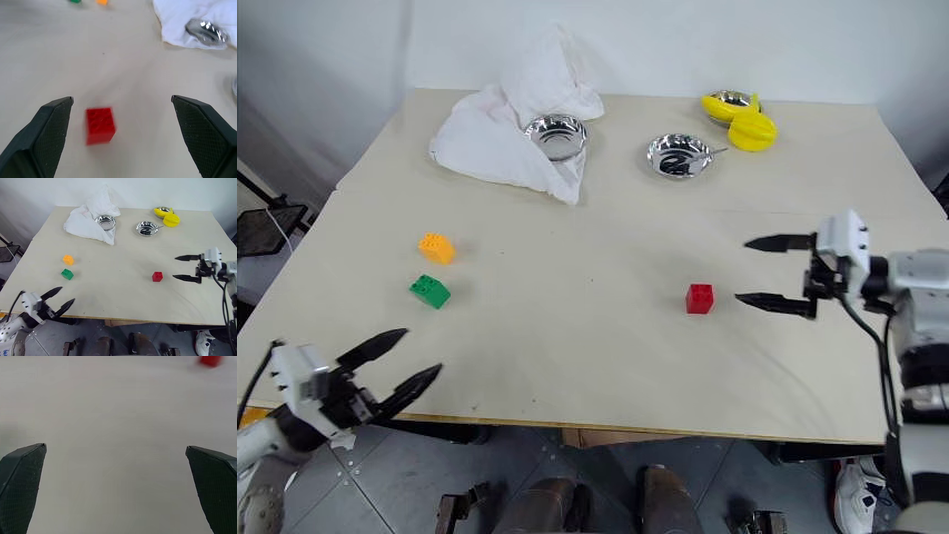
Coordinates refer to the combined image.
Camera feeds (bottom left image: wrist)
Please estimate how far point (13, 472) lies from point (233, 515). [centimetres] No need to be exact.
7

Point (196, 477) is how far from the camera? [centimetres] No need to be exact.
10

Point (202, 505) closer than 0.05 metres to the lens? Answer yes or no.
no

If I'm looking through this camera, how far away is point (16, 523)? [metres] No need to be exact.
0.07

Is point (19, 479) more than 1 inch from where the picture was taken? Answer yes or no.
yes

